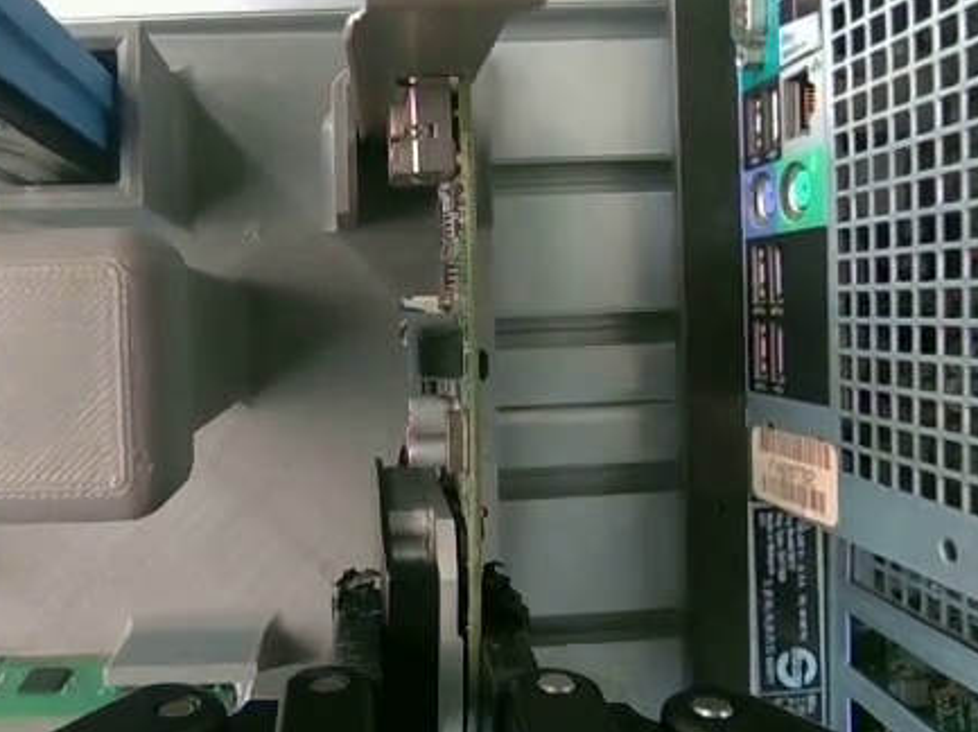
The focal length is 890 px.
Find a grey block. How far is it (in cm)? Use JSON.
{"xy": [32, 349], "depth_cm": 8.5}
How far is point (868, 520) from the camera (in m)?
0.168
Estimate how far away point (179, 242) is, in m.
0.225
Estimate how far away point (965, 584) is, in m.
0.141
